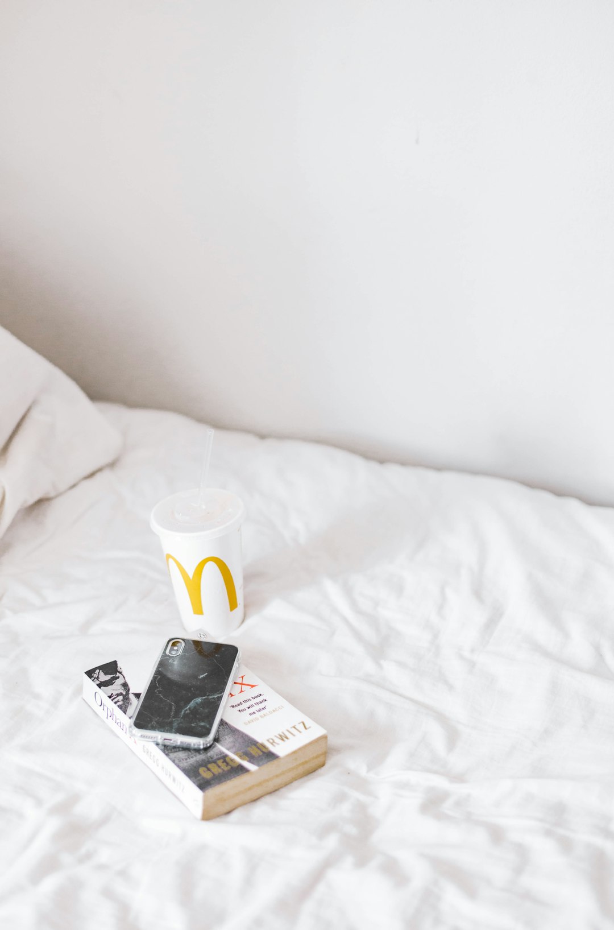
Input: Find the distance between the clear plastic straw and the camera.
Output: approx. 1141 mm
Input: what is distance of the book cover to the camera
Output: approx. 937 mm
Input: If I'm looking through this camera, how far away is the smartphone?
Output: approx. 981 mm
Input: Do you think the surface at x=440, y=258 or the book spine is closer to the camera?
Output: the book spine
